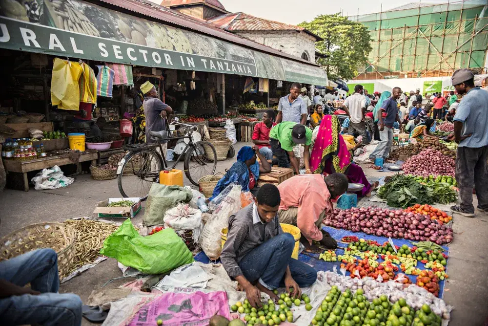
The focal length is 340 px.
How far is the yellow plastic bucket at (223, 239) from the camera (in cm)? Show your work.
Edge pixels: (225, 227), (221, 249)
Physical size ~ 22.7 cm
Size in pixels = sqrt((225 - 221)**2 + (249 - 227)**2) = 22 px
Distance = focal length * physical size / size in pixels = 340 * 22.7 / 22 = 350.8 cm
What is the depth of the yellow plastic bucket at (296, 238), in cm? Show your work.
Edge pixels: (285, 223), (297, 259)
Physical size ~ 40.0 cm
Size in pixels = sqrt((297 - 285)**2 + (259 - 223)**2) = 38 px
Distance = focal length * physical size / size in pixels = 340 * 40.0 / 38 = 357.9 cm
